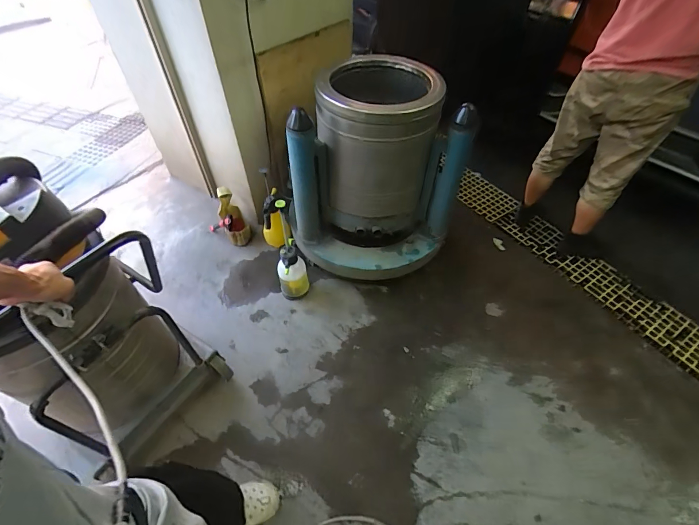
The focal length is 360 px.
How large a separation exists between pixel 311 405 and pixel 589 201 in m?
1.473

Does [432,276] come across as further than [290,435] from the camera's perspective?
Yes

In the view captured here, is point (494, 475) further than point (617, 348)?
No

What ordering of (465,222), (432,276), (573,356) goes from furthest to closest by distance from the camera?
(465,222) > (432,276) > (573,356)

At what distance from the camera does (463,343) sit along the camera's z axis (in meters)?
1.512

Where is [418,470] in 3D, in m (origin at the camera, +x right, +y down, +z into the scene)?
(0.230, 0.697, 1.205)

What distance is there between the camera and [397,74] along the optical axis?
60.96 inches

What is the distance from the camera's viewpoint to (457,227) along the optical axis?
1.936 metres

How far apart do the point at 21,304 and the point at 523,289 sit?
5.757ft

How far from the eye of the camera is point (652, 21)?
1.172m

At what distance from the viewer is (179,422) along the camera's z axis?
1.285m

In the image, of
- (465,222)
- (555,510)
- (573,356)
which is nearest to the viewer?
(555,510)

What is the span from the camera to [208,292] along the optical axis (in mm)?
1658

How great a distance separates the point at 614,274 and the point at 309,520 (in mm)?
1688

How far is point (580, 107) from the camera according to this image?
1400 mm

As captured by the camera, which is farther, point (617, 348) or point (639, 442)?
point (617, 348)

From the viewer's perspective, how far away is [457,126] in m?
1.295

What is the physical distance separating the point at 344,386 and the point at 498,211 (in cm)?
132.7

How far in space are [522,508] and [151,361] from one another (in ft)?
4.132

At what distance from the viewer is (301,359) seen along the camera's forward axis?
145.3cm

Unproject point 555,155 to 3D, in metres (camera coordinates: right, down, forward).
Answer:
(0.943, -0.488, 1.647)

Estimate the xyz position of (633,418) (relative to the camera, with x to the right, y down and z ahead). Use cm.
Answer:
(102.6, 56.4, 130.0)

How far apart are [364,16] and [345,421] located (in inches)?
93.32
